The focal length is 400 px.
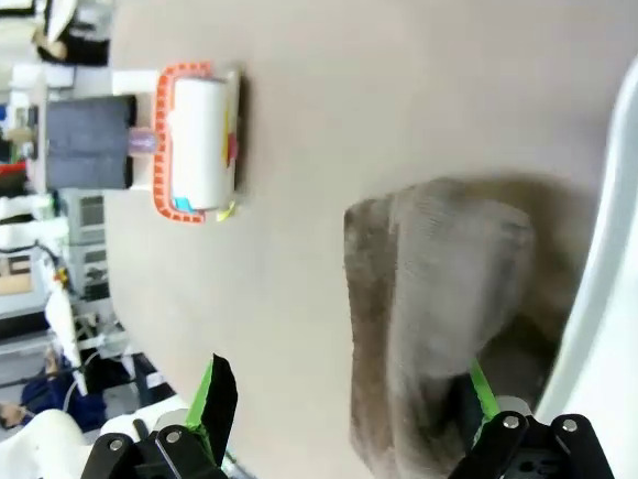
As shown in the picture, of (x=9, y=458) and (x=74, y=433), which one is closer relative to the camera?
(x=9, y=458)

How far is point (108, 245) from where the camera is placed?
2.341 feet

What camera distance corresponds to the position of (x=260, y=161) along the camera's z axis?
33.0 cm

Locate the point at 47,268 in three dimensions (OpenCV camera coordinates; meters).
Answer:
(-1.650, 0.170, 2.053)

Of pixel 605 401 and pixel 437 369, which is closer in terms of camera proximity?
pixel 437 369

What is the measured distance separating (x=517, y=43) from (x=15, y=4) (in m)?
4.83

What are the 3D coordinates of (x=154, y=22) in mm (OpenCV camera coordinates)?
(-227, -298, 465)

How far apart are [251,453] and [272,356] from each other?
16.1 centimetres

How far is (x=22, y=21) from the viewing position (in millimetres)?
3035

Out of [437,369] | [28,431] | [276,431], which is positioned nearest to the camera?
[437,369]

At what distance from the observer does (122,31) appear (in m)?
0.56

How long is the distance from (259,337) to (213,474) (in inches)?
11.46

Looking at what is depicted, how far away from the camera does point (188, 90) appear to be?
293 millimetres

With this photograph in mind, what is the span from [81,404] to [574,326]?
8.662 feet

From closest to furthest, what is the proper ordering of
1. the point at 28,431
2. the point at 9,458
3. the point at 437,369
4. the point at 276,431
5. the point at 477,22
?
the point at 437,369
the point at 477,22
the point at 276,431
the point at 9,458
the point at 28,431

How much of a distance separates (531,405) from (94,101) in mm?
395

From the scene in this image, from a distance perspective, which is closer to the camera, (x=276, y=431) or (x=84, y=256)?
(x=276, y=431)

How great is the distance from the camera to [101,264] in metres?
1.90

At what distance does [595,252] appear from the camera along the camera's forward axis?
13.7 centimetres

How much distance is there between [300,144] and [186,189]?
102mm

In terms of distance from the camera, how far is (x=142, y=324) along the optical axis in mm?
619

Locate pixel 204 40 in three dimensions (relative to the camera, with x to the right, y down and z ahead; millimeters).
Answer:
(-120, -208, 373)

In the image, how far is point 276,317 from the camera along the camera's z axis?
344 mm
